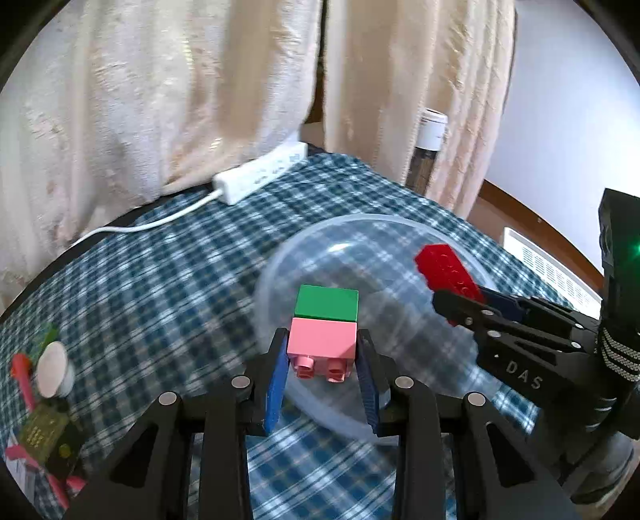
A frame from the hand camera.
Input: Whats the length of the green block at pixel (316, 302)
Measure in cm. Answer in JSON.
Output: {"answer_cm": 3.0}
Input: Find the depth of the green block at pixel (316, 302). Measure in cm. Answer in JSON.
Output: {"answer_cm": 12.3}
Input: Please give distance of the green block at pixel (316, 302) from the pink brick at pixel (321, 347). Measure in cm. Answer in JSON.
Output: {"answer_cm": 2.4}
